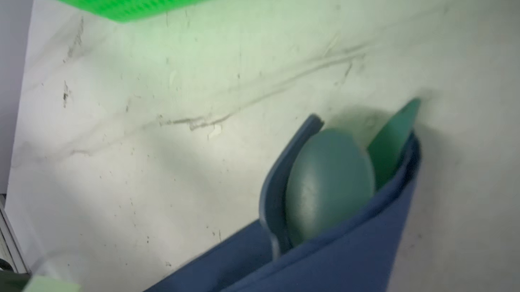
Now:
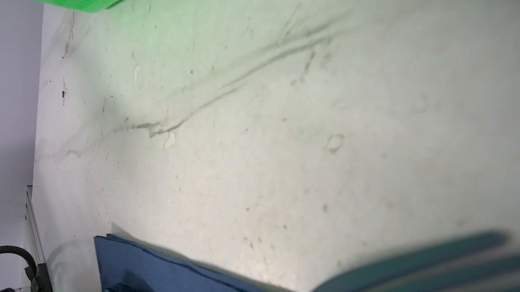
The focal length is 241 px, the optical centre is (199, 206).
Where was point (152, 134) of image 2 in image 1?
[193, 127]
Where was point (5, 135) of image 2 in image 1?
out of view
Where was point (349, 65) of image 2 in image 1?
[379, 72]
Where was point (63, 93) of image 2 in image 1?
[64, 95]
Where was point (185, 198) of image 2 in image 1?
[234, 176]
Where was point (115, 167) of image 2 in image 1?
[144, 160]
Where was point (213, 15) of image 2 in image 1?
[260, 34]
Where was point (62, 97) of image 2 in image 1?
[62, 99]
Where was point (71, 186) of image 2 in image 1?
[76, 185]
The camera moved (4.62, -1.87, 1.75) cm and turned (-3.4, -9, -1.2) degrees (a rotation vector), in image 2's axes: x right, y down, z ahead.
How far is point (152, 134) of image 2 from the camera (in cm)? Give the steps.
Same point in image 1: (193, 127)
Lens distortion: small
With the camera's turn undone = (193, 127) rotated by (3.4, 9, 1.2) degrees = (233, 110)
Shift in x = 233 - 152 = 81 px
Pixels from centre = 233 - 199 = 34 px
Depth = (focal length * move right - pixels from centre * move ahead) / shift = (241 * 4.62 - 34 * 1.75) / 81 = (1113.42 - 59.5) / 81 = 1053.92 / 81 = 13.0 cm
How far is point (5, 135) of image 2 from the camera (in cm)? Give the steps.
Same point in image 1: out of view, so can't triangulate
Estimated depth ≈ 44.1 cm
